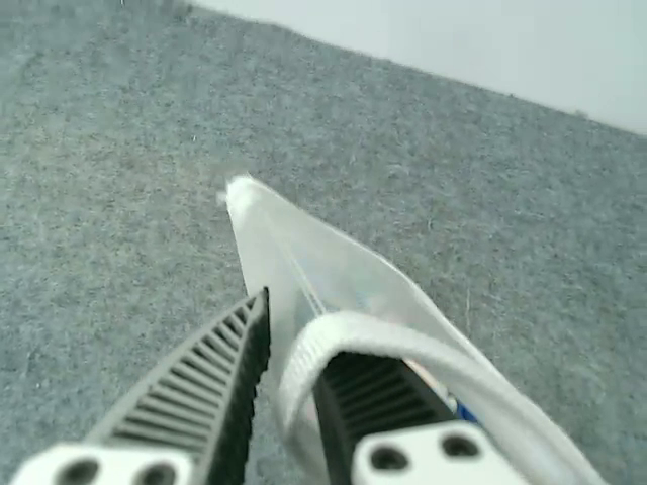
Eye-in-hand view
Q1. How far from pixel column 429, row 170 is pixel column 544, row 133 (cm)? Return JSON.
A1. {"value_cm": 11.3}

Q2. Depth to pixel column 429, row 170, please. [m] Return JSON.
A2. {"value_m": 0.340}

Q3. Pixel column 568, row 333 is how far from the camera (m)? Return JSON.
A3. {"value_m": 0.293}

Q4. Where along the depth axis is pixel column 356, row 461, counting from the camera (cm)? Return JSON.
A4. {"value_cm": 7.4}

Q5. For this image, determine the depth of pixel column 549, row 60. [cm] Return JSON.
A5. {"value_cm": 37.4}

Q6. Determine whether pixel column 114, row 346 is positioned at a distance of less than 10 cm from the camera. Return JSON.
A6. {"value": false}

